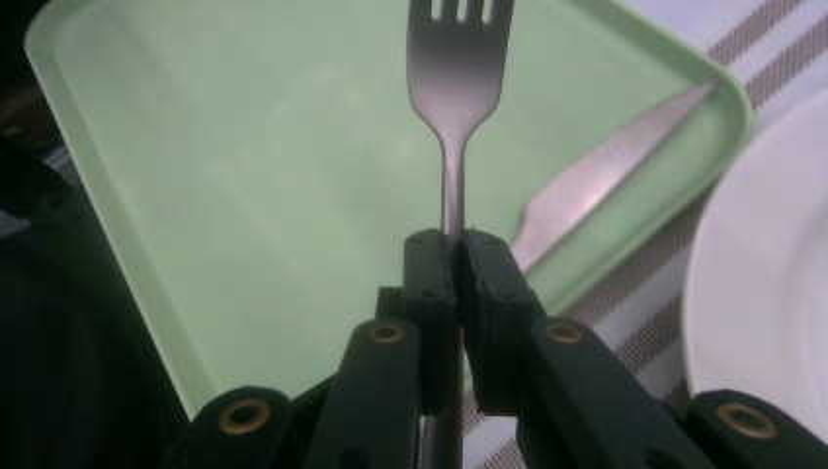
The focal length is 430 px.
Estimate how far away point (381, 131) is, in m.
0.22
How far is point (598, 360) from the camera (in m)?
0.06
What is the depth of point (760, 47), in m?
0.20
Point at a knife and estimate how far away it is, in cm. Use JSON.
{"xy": [604, 167], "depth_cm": 18.5}
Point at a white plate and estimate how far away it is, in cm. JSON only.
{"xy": [772, 294], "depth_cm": 13.6}
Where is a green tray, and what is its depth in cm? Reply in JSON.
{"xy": [243, 167], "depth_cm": 23.1}
